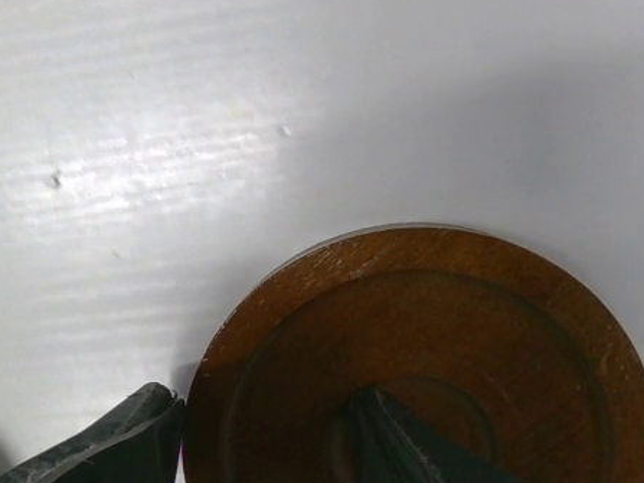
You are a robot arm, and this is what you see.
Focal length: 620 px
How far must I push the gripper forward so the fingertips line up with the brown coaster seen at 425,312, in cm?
I'd say 1.1 cm.

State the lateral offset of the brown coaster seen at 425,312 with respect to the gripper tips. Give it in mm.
Approximately 37 mm right.

